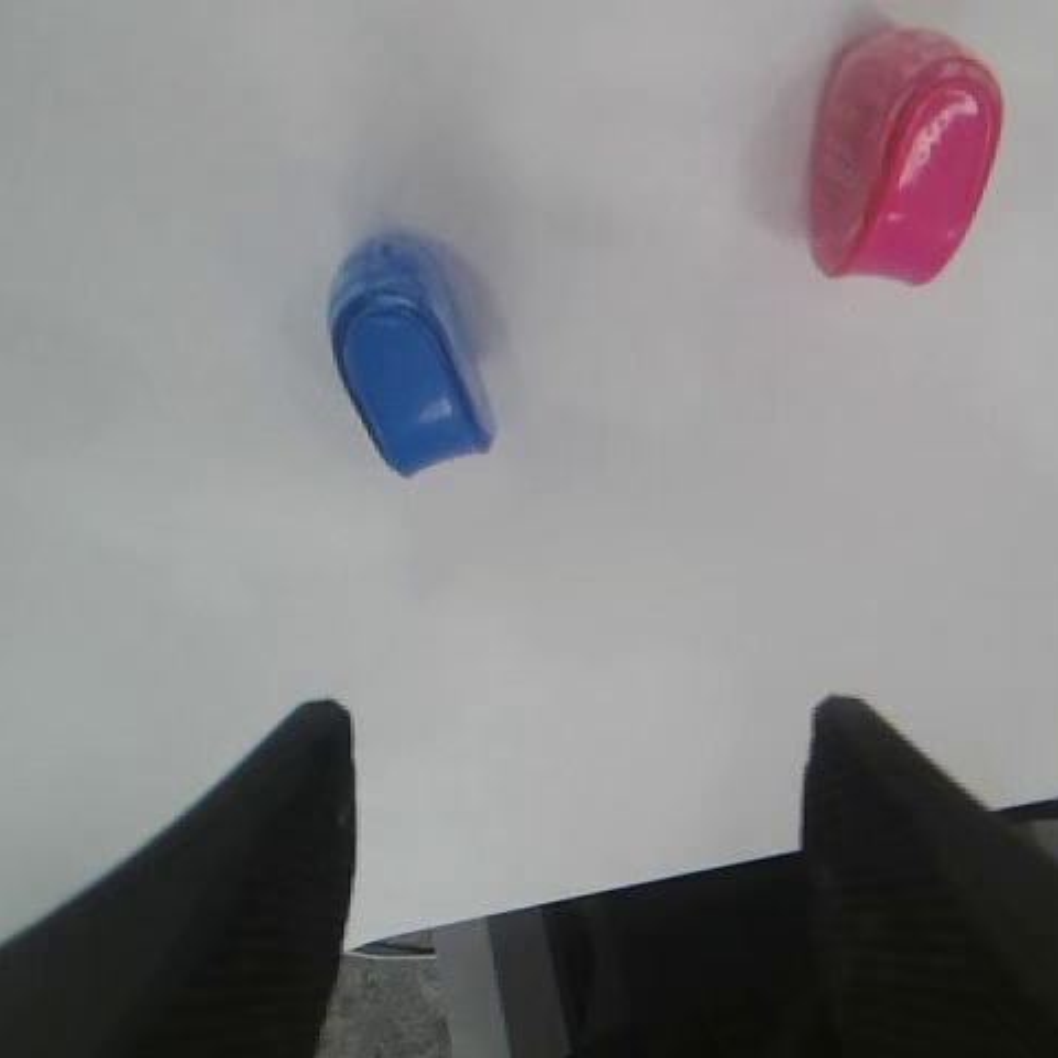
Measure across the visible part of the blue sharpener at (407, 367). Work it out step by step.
True size ≈ 4.1 cm
Edge pixels: (366, 243), (438, 461)
Size in pixels = √((438 − 366)² + (461 − 243)²) = 230 px
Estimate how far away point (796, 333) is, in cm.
21.4
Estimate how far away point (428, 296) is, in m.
0.175
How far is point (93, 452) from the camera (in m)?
0.213
